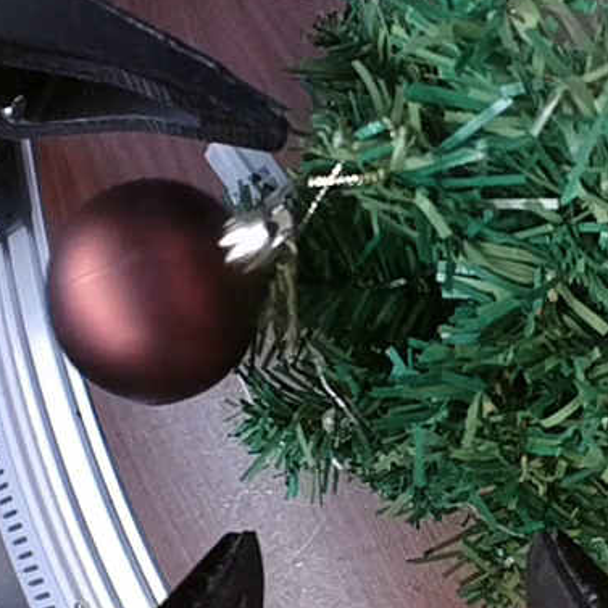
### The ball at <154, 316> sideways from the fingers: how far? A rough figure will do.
0.04 m left.

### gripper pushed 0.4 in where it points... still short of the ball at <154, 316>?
Yes.

